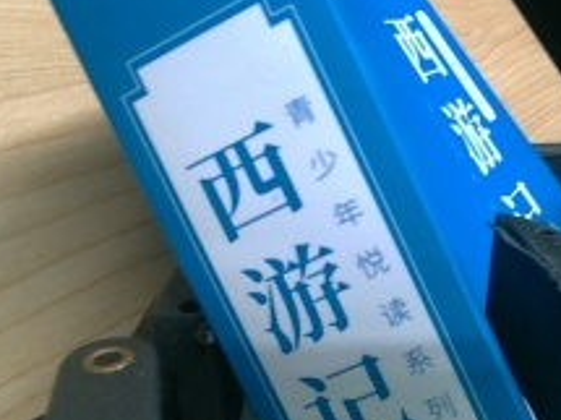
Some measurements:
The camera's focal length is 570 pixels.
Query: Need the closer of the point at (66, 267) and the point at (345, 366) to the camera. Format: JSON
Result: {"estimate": "point at (345, 366)"}
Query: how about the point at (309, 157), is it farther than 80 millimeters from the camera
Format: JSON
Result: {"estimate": false}
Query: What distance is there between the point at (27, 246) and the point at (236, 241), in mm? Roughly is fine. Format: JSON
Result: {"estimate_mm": 71}
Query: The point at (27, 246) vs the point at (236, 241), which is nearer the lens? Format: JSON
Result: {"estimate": "point at (236, 241)"}
